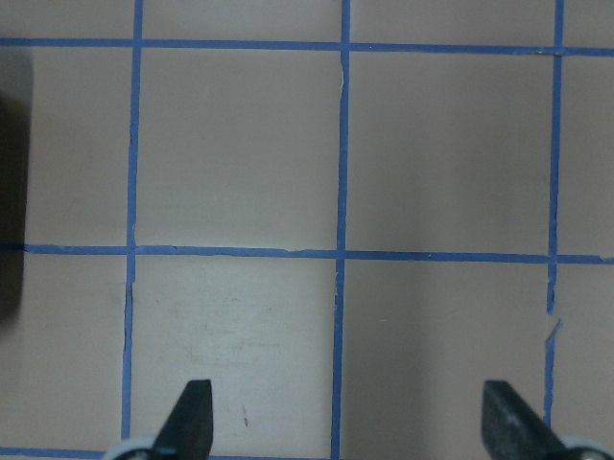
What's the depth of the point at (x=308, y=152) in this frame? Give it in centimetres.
50.5 centimetres, roughly.
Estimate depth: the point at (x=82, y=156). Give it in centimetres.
I'd estimate 50.6 centimetres.
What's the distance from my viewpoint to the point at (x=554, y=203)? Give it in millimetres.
Maybe 503 millimetres.
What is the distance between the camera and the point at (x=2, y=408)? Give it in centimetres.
It's roughly 50.5 centimetres from the lens.
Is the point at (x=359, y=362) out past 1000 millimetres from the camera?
no
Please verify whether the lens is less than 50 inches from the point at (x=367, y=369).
yes
